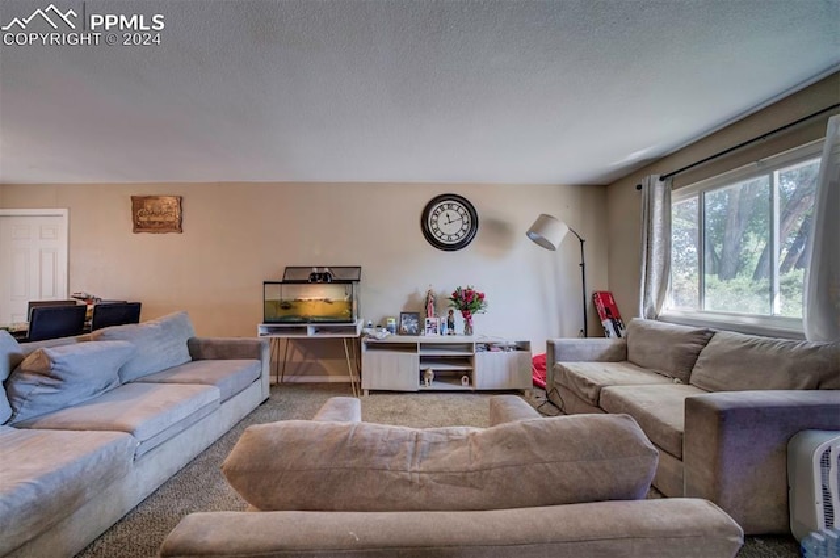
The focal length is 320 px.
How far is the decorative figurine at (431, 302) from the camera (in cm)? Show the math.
Endpoints: (429, 287), (430, 318)
Physical size ~ 34.7 cm
Size in pixels = sqrt((430 - 429)**2 + (318 - 287)**2) = 31 px
Depth = focal length * physical size / size in pixels = 320 * 34.7 / 31 = 358.2 cm
